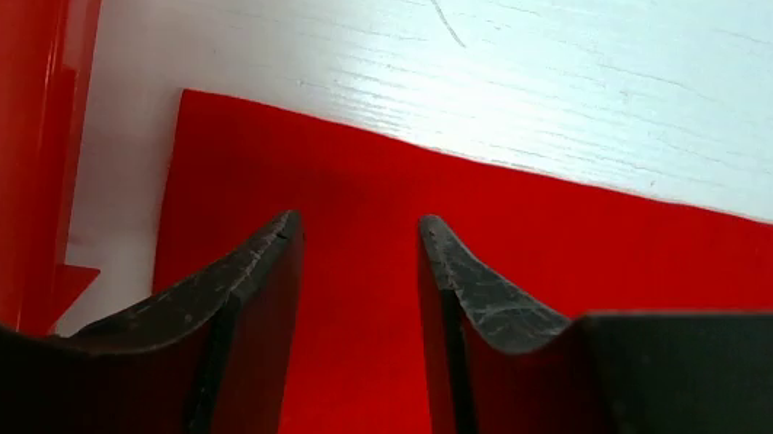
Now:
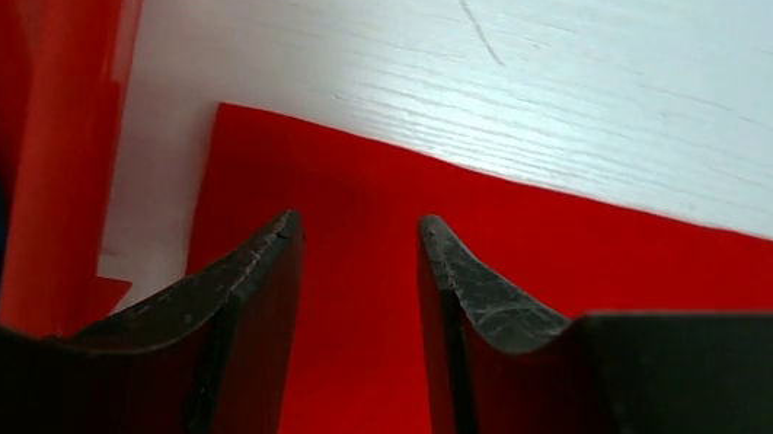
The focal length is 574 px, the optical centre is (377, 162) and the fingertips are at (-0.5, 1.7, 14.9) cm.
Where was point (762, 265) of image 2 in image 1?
[722, 239]
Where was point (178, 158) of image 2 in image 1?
[142, 145]
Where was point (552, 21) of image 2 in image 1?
[513, 3]
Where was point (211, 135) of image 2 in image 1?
[176, 122]
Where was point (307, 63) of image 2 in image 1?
[272, 48]
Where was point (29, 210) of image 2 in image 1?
out of view
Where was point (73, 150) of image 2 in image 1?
[30, 137]
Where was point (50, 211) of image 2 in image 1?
[8, 198]
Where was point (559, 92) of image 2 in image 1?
[522, 73]
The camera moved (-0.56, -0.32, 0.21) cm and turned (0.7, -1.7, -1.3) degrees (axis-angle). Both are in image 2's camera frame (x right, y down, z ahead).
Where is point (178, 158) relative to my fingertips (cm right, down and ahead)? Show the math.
In image 1: (142, 145)
Lens distortion: small, but the parallax is too slight for a reliable depth
Depth by eye ~ 18.1 cm
Right of the camera = (x - centre x) * depth / focal length = (178 - 377) * 18.1 / 574 = -6.3 cm
Down from the camera = (y - centre y) * depth / focal length = (158 - 162) * 18.1 / 574 = -0.1 cm
Offset = (right, down, depth) - fingertips = (-6.3, -0.1, 18.1) - (-0.5, 1.7, 14.9) = (-5.8, -1.8, 3.2) cm
Would closing now pinch that exact spot? no
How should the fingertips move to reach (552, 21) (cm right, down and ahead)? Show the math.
In image 1: (513, 3)
Lens distortion: small
With the camera's turn undone = (513, 3) rotated by (-0.7, 1.7, 1.3) degrees = (534, 13)
Shift in x = 534 - 552 = -18 px
Pixels from centre = 534 - 377 = 157 px
Depth = (focal length * move right - pixels from centre * move ahead) / shift = (574 * (-0.56) - 157 * 0.21) / (-18) = (-321.44 - 32.97) / (-18) = -354.41 / (-18) = 19.7 cm
Right of the camera = (x - centre x) * depth / focal length = (552 - 377) * 19.7 / 574 = 6.0 cm
Down from the camera = (y - centre y) * depth / focal length = (21 - 162) * 19.7 / 574 = -4.8 cm
Offset = (right, down, depth) - fingertips = (6.0, -4.8, 19.7) - (-0.5, 1.7, 14.9) = (6.5, -6.5, 4.8) cm
Would closing now pinch that exact spot? no
